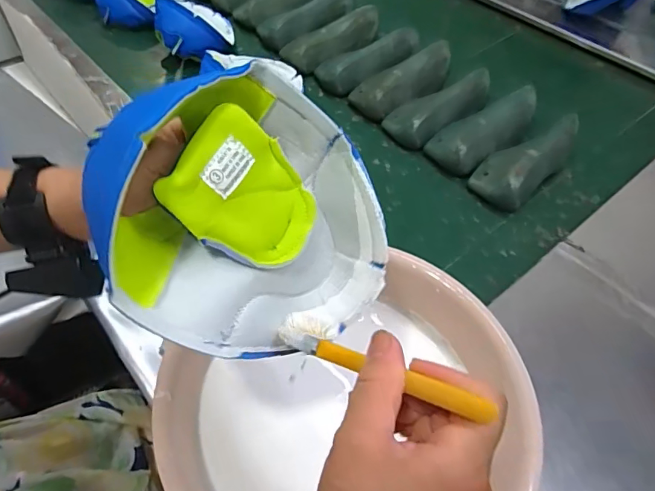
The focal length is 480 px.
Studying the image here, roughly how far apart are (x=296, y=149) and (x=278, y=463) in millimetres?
284

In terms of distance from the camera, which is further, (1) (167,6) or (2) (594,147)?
(1) (167,6)

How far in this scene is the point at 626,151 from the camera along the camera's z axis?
2.691 ft

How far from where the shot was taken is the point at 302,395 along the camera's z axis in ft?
1.49

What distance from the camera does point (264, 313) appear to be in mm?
319

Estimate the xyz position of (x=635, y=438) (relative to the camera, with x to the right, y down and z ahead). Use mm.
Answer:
(313, 199, 530)

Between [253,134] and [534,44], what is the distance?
955mm

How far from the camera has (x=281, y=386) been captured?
0.46 metres

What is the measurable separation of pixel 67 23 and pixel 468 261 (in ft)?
3.33

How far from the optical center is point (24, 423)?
471 mm

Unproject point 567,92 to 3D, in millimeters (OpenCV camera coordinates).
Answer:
(468, -303, 1001)

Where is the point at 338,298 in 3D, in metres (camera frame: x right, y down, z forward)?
(0.007, 0.039, 0.355)

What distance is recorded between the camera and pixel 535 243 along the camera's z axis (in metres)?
0.72

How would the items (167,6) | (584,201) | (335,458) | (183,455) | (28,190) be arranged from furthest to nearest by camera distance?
(167,6) → (584,201) → (183,455) → (28,190) → (335,458)

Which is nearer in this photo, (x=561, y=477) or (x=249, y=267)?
(x=249, y=267)

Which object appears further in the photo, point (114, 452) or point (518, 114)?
point (518, 114)

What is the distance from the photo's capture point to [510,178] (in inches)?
28.52

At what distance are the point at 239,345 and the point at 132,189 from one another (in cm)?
12.4

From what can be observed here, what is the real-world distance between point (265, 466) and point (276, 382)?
74mm

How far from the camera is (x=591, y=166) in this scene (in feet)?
2.69

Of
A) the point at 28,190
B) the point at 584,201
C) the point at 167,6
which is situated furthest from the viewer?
the point at 167,6

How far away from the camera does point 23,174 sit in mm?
311

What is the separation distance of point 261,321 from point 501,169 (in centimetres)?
55.1
